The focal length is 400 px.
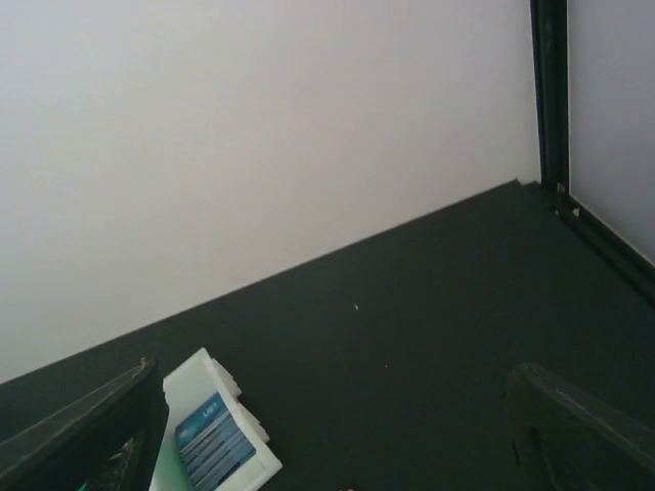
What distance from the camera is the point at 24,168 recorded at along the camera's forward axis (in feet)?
1.830

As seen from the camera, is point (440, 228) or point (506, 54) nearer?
point (506, 54)

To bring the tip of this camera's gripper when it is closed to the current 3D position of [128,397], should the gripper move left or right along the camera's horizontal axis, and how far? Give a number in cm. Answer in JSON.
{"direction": "left", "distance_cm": 4.2}

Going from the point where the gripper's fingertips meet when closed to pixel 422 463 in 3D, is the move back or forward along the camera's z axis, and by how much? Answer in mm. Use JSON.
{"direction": "forward", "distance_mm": 307}

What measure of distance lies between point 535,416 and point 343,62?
1.701 feet

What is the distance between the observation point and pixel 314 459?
448mm

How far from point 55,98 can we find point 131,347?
440 mm

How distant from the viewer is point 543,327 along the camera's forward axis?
456mm

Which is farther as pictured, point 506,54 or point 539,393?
point 506,54

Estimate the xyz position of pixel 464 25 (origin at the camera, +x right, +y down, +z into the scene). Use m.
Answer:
(0.180, -0.284, 0.508)

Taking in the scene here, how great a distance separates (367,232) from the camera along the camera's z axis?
2.292ft

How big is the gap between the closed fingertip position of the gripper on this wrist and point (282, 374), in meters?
0.481

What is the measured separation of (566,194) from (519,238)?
0.131 metres

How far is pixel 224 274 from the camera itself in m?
0.720

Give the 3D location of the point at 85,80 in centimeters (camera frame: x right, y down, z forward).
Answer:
(-29.9, -20.9, 49.7)

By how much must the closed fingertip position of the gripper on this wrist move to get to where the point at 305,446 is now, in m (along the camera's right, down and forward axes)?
(-0.024, 0.200, 0.369)

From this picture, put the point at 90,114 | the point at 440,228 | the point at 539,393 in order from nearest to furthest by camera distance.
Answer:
1. the point at 539,393
2. the point at 90,114
3. the point at 440,228

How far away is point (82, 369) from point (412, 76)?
2.515 feet

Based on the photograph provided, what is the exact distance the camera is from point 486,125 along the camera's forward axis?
59.8 cm

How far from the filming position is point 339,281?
0.643 meters

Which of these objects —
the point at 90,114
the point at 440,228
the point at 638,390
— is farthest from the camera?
the point at 440,228

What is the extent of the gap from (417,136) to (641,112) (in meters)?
0.265

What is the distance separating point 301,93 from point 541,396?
20.57 inches

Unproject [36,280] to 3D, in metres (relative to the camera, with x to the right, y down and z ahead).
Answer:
(-0.494, 0.058, 0.682)

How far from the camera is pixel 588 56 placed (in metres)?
0.480

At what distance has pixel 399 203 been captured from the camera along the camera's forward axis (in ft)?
2.192

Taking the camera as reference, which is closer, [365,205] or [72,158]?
[72,158]
